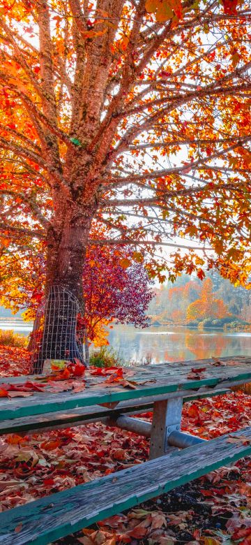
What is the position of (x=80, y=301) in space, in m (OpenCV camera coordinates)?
(-0.67, 0.43, 5.61)

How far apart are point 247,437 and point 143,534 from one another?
3.31 feet

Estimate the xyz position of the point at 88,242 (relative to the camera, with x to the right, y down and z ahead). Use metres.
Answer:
(-0.61, -0.49, 6.27)

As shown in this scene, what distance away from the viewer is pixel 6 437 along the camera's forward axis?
12.3 feet

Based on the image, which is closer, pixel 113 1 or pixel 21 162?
pixel 113 1

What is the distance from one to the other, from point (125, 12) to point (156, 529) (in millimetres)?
8448

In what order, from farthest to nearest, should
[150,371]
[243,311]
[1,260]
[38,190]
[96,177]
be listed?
1. [243,311]
2. [1,260]
3. [38,190]
4. [96,177]
5. [150,371]

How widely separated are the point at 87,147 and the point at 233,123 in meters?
3.28

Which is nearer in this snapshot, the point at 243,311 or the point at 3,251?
the point at 3,251

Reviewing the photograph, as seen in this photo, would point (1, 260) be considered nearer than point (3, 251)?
No

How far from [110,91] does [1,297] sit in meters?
12.9

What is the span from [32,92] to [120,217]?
319 cm

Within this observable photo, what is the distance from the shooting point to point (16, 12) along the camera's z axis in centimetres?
723

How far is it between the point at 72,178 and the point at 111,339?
106 feet

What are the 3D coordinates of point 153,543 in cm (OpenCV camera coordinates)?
(16, 155, 217)

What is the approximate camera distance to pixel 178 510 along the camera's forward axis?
2.59m

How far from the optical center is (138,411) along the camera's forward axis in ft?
11.5

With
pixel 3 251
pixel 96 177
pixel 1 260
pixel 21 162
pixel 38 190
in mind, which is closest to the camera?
pixel 96 177

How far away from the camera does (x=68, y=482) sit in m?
2.83

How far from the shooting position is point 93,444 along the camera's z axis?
3.87 meters

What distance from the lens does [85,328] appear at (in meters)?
5.84

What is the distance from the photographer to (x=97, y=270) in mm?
11344

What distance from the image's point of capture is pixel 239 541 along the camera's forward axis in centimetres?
219
